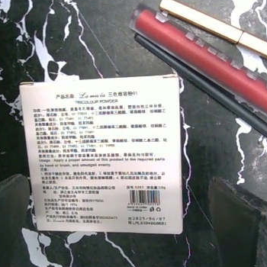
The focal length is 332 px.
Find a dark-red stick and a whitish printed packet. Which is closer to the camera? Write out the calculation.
Dark-red stick: at (238, 84), depth ≈ 15.1 cm
Whitish printed packet: at (104, 152), depth ≈ 17.8 cm
Compare the depths: 15.1 < 17.8
Answer: dark-red stick
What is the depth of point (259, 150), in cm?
16.6
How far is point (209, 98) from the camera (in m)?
0.165
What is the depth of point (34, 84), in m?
0.173
